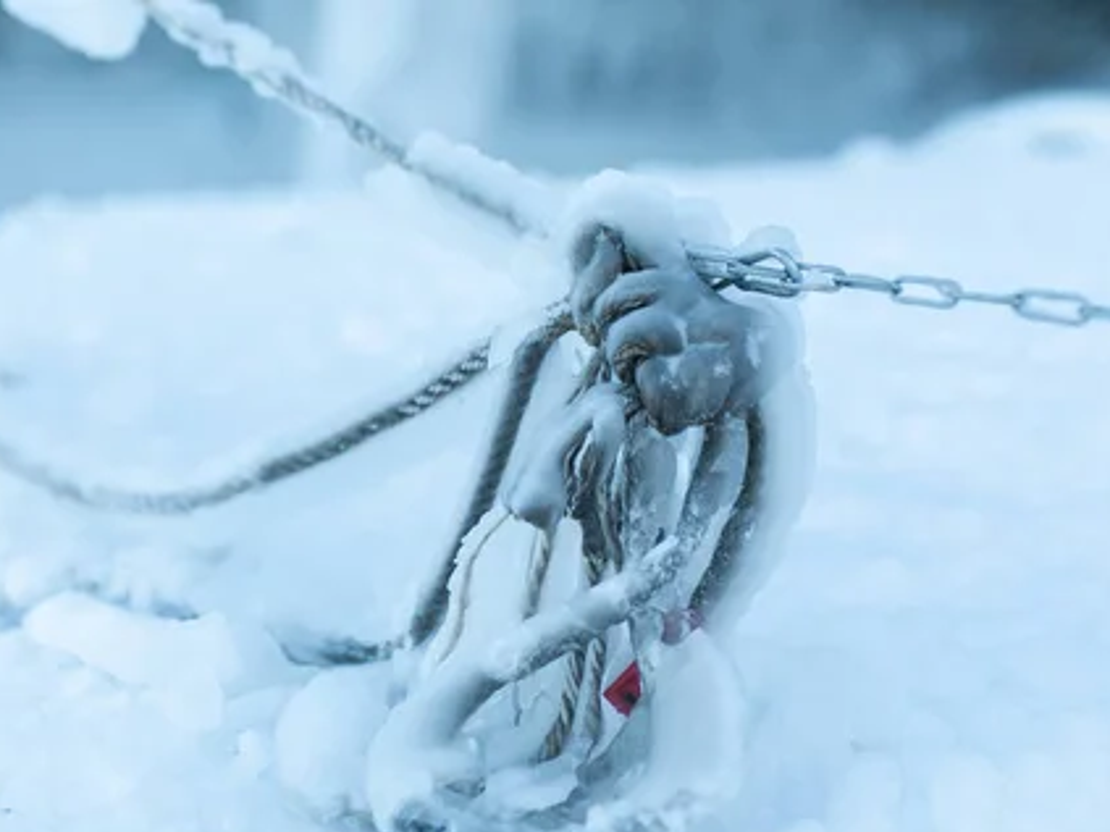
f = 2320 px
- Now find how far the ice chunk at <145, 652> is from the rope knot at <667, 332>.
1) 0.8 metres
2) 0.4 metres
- 2)
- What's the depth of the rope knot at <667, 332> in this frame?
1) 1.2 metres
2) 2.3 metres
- 1)
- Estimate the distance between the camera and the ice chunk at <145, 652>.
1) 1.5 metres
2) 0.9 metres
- 1)
